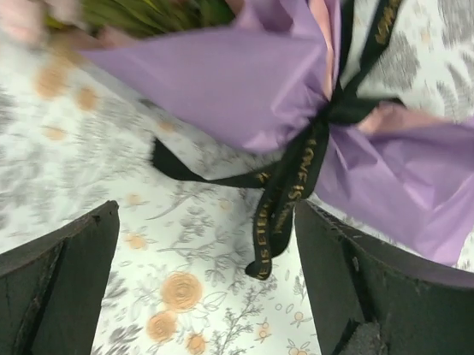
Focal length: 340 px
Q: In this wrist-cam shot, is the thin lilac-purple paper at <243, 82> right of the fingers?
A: Yes
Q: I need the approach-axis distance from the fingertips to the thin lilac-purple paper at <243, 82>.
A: 11.3 centimetres
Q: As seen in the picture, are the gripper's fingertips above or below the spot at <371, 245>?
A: Above
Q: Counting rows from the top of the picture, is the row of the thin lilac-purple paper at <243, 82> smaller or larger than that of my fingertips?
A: Smaller
